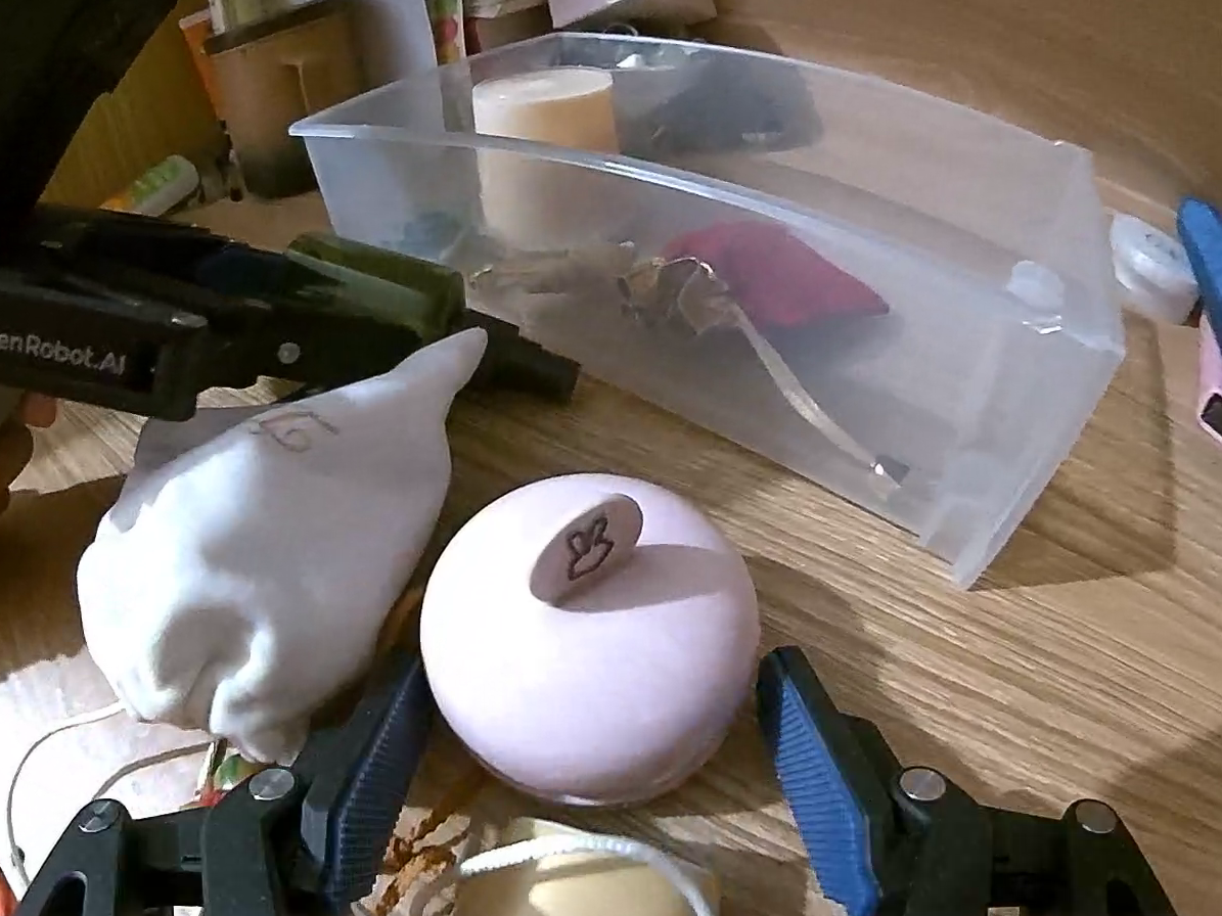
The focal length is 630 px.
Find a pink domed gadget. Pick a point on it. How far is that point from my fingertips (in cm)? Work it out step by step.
Where the fingertips would meet: at (598, 678), depth ≈ 12.9 cm
Pink domed gadget: at (588, 615), depth ≈ 9.4 cm
Ahead = object depth - fingertip depth = 9.4 - 12.9 = -3.5 cm
Right of the fingertips ≈ -0.2 cm
Down from the fingertips ≈ -2.0 cm
Straight-line distance = √(ahead² + right² + down²) = √((-3.5)² + (-0.2)² + (-2.0)²) = 4.0 cm
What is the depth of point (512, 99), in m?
0.187
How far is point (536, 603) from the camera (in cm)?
9.5
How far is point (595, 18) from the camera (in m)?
0.272
